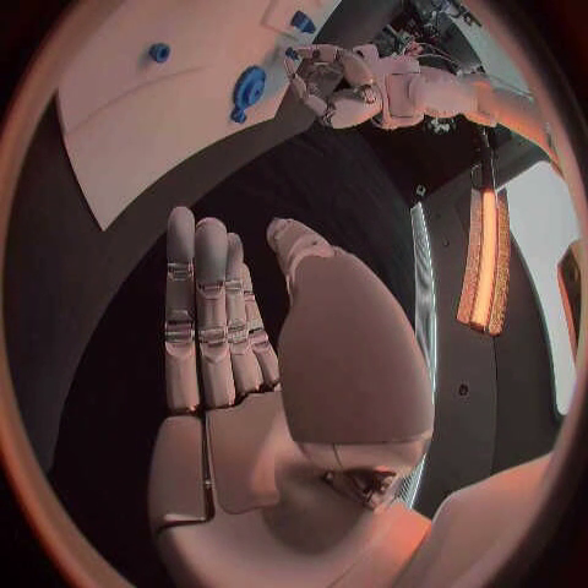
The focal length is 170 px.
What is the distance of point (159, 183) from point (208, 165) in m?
0.090

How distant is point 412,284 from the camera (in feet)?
6.014

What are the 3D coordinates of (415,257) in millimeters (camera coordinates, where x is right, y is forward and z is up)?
(1941, 2071, 433)

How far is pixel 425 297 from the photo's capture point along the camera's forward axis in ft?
5.744

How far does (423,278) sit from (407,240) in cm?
49.9

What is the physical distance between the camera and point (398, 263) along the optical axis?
1.643 m

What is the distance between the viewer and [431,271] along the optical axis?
5.859 feet

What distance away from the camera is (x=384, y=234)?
5.050 ft

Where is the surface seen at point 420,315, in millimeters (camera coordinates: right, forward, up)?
(1692, 1719, -232)

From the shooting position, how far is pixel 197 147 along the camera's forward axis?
0.603 ft

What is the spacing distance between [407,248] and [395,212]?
435mm

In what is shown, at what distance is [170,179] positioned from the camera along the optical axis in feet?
0.566

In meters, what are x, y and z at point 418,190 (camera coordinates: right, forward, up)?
(2.306, 2.194, 1.472)

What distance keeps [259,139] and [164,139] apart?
238 mm

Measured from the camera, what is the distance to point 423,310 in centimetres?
171.7

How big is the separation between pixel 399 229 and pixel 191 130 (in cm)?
244.3

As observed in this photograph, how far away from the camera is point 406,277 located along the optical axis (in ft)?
5.665

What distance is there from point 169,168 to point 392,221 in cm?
226.6
